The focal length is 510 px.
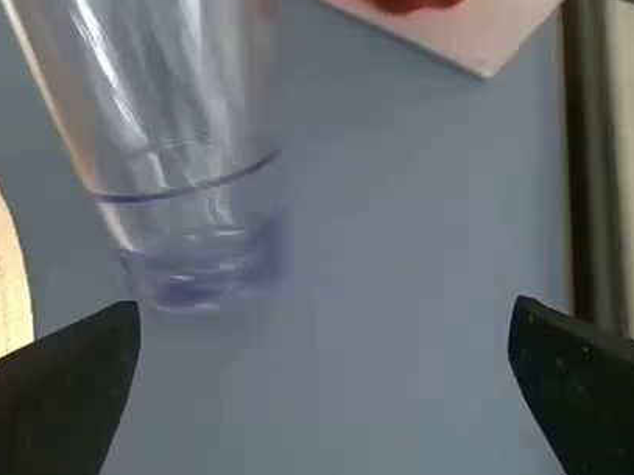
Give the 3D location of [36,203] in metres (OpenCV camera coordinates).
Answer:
(-0.125, -0.015, 0.216)

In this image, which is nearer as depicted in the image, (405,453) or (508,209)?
(405,453)

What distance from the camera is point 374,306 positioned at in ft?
0.789

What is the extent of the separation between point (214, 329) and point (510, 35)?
214 mm

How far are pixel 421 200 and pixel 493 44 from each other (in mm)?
96

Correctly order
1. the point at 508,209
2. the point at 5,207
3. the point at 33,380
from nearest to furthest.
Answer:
the point at 33,380 < the point at 5,207 < the point at 508,209

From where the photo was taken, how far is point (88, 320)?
0.090 m

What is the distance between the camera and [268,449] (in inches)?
8.21

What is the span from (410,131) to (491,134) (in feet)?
0.159

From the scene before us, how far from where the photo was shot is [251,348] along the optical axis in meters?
0.220

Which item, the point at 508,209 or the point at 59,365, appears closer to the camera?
the point at 59,365

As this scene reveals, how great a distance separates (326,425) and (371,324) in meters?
0.049

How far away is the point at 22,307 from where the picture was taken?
0.197 meters

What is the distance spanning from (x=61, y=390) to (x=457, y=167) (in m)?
0.242

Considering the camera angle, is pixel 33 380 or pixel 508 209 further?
pixel 508 209

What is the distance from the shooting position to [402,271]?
0.250m

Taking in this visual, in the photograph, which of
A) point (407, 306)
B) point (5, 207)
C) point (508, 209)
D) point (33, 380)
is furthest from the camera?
point (508, 209)

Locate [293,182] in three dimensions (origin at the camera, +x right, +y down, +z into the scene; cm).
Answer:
(-1.2, -2.7, 25.1)

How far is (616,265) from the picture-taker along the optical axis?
0.870 feet

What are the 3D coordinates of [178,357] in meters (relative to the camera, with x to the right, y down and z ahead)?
(-0.059, 0.051, 0.211)

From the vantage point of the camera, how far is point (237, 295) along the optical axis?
225mm

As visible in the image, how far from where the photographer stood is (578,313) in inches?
10.42

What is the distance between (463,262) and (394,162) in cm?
6.1
